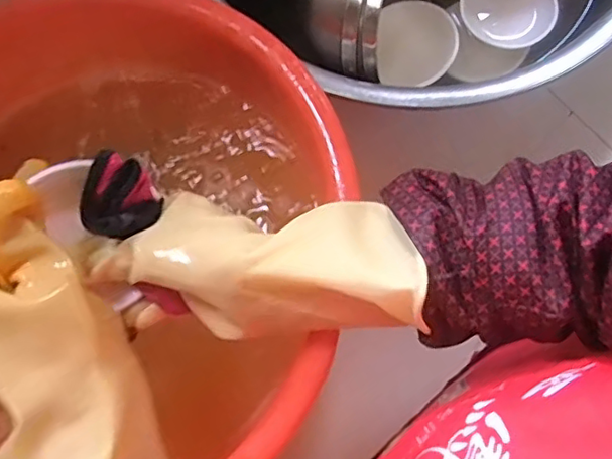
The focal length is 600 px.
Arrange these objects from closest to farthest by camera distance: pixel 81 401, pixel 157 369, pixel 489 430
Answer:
pixel 489 430
pixel 81 401
pixel 157 369

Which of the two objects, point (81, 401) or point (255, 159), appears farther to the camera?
point (255, 159)

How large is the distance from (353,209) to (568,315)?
142mm

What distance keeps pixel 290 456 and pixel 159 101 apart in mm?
336

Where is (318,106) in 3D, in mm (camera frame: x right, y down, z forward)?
(11, -96, 458)

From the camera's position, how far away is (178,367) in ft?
1.665

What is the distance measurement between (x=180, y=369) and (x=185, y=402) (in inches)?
0.97

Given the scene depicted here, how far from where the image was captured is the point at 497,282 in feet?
1.043

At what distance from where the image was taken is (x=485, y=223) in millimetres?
321

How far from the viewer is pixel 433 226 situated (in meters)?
0.336

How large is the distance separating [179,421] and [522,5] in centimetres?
46.8

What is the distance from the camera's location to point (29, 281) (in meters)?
0.374

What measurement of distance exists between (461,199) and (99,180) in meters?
0.212

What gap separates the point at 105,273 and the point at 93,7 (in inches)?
10.97

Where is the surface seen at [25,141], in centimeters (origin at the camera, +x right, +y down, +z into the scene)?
(-24.2, -8.2, 58.3)

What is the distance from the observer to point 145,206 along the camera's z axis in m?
0.397

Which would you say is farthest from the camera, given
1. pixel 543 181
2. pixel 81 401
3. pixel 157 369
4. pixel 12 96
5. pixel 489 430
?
pixel 12 96

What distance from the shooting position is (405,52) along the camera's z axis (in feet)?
1.840

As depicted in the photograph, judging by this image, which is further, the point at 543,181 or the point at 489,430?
the point at 543,181

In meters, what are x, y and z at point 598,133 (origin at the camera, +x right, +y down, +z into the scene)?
(0.288, -0.093, 0.541)

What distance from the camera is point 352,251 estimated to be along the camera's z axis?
0.343 meters

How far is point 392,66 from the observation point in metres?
0.565

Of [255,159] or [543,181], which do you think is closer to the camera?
[543,181]
